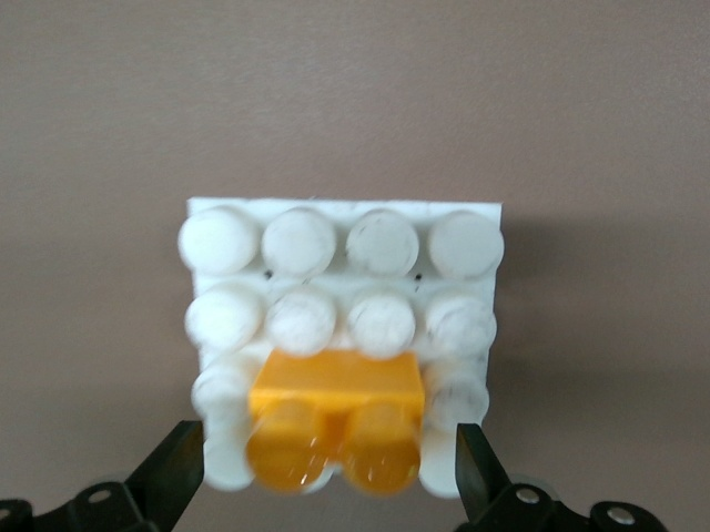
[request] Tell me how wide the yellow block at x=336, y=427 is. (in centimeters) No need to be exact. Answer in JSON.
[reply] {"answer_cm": 6}
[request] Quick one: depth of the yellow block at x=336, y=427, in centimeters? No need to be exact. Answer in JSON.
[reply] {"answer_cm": 15}
